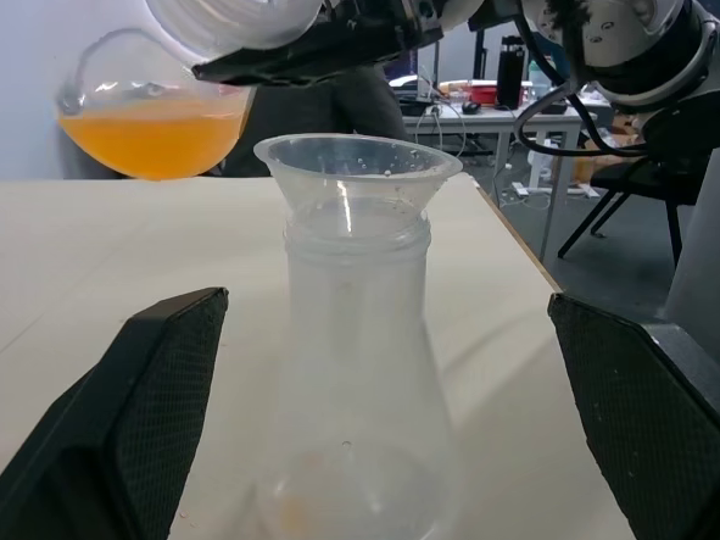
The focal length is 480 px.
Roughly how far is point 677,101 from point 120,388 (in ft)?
1.071

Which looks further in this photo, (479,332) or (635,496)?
(479,332)

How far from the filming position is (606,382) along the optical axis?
0.079 m

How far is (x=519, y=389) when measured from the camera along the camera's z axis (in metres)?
0.250

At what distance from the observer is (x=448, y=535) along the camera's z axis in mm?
168

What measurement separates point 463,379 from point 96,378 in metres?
0.216

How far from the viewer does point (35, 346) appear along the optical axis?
285 millimetres

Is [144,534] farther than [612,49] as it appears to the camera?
No

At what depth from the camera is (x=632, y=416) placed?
0.237 feet

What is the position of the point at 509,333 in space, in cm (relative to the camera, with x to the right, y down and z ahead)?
(9.3, 3.9, 29.8)

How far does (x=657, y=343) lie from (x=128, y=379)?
0.073m

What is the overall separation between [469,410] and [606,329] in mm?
164

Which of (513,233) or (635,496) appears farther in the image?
(513,233)

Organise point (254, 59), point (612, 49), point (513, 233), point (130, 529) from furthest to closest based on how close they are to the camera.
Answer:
1. point (513, 233)
2. point (612, 49)
3. point (254, 59)
4. point (130, 529)

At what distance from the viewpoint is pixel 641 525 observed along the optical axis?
0.070m

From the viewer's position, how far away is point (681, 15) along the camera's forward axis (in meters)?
0.248

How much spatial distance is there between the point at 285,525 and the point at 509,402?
4.90 inches

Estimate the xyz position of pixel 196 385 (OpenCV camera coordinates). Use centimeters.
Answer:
(-2.8, 2.0, 8.1)

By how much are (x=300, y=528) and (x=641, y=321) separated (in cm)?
14.6

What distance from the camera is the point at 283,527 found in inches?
6.79

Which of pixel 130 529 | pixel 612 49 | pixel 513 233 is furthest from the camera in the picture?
pixel 513 233

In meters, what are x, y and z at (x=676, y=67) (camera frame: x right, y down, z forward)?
(0.174, -0.111, 0.264)

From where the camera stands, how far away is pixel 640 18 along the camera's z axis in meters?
0.239
